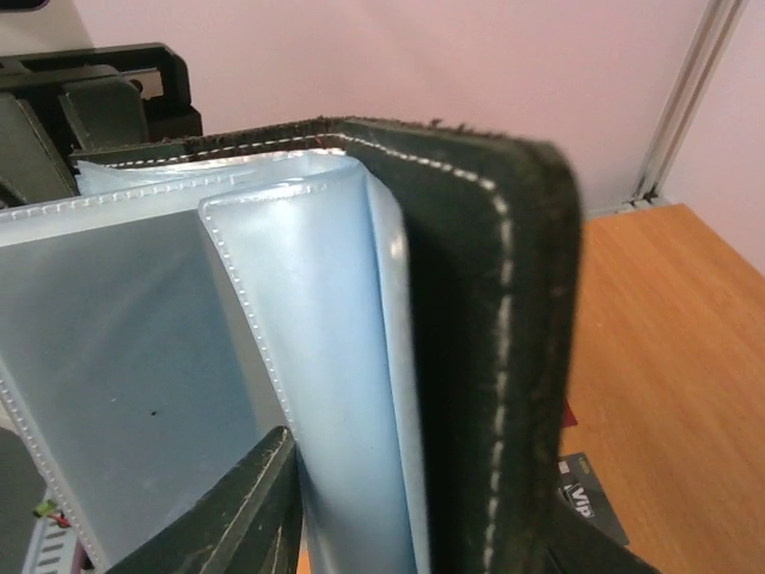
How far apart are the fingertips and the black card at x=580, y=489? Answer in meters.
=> 0.423 meters.
